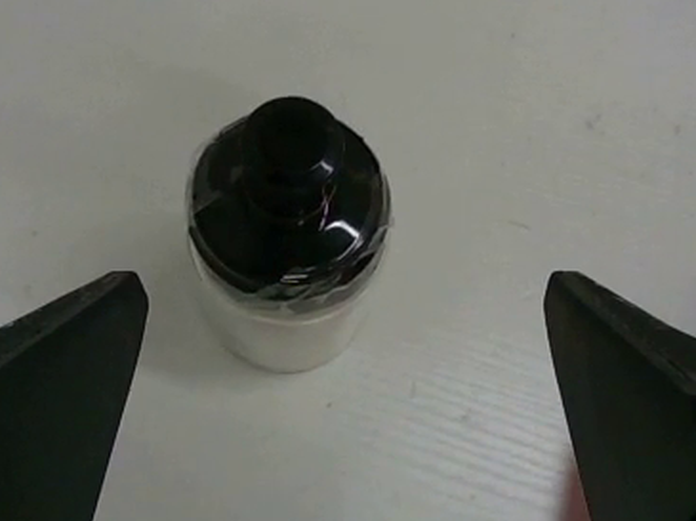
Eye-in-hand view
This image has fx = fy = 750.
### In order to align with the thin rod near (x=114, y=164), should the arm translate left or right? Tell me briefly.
No thin rod in view, so I can't say.

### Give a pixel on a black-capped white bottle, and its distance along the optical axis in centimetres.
(x=288, y=229), 19 centimeters

